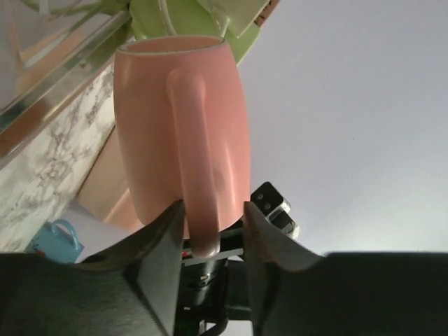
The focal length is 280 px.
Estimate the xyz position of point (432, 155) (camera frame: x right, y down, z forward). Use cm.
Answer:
(48.0, -3.8, 63.2)

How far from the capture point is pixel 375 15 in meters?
0.482

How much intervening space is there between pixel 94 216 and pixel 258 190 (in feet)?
2.484

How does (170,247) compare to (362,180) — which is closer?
(170,247)

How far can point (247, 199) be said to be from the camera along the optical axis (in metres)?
0.175

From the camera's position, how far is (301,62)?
596 millimetres

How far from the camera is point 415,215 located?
0.758 m

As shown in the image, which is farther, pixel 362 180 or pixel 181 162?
pixel 362 180

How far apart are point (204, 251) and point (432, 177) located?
75.1 centimetres

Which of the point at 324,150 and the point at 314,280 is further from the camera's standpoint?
the point at 324,150

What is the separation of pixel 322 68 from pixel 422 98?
211 millimetres

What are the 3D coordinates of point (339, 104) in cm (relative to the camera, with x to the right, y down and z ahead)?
(26.0, -15.4, 62.9)

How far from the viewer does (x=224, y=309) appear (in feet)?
1.090

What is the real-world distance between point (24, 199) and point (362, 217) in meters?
0.831

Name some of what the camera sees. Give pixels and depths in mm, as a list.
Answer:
- mug [174,126]: 127 mm

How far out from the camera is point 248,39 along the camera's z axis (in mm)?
238

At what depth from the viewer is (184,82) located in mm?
117

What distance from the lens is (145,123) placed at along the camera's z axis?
0.130 m
